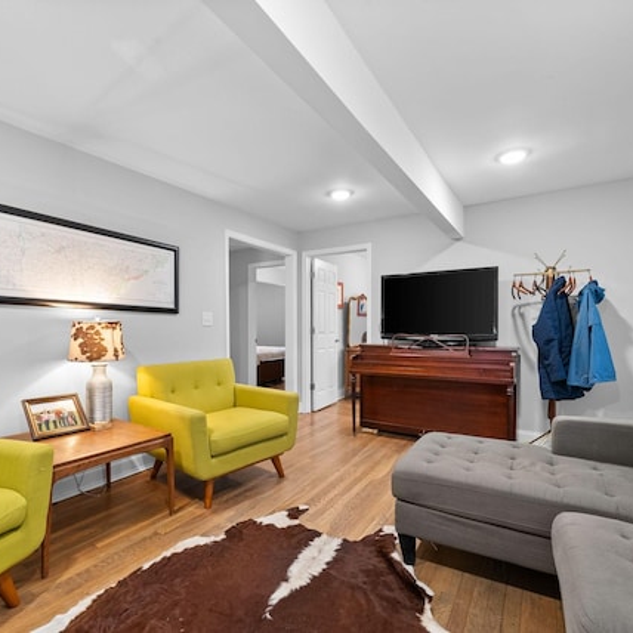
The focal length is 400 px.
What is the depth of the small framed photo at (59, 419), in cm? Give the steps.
Edges: (26, 421), (84, 409)
Actual span ≈ 33.7 cm
Apparent span = √((84 - 26)² + (421 - 409)²) = 59 px
Depth = focal length × actual span / apparent span = 400 × 33.7 / 59 = 228.5 cm
